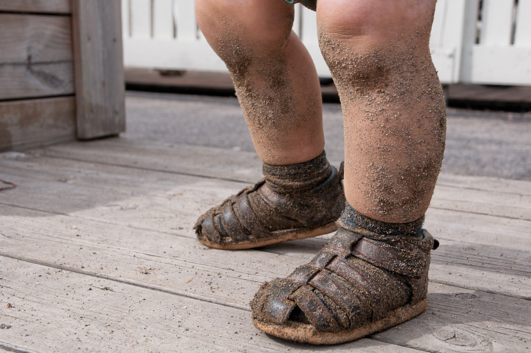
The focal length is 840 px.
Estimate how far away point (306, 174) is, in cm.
70.5
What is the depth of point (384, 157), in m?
0.560
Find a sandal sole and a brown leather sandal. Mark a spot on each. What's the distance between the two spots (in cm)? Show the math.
Sandal sole: at (338, 337), depth ≈ 55.7 cm
Brown leather sandal: at (351, 285), depth ≈ 57.5 cm
Difference in the image plane ≈ 3.4 cm
Depth difference = 57.5 - 55.7 = 1.8 cm
Straight-line distance = sqrt(difference in the image plane^2 + depth difference^2) = sqrt(3.4^2 + 1.8^2) = 3.8 cm
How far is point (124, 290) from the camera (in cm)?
63.1
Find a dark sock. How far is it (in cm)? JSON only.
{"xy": [376, 226], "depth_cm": 58.4}
